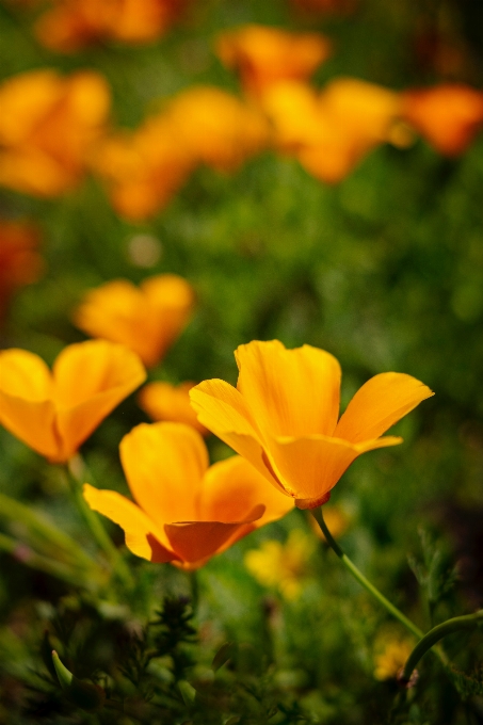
Along the viewing direction, how far away is the soft blurred petal seen at (130, 524)? I need it in inches. A rough figure will do.
About 9 in
Measure the straight-line distance from the green stem seen at (96, 521) to the poppy flower cup seen at (301, 415). I need it in inches. A rough figure will do.
About 3 in
From the camera, how far is the poppy flower cup seen at (301, 415)? I need it in inches. A rough figure will do.
About 9 in
depth of the green stem seen at (96, 521)
I need it in inches. A rough figure will do.
About 11 in
What's the camera's distance to the flower stem seen at (363, 578)? I need it in inches. A rough figure will do.
About 9 in
From where this photo was taken, how far away is the spot at (311, 377)? I need it in inches. A rough figure will do.
About 9 in
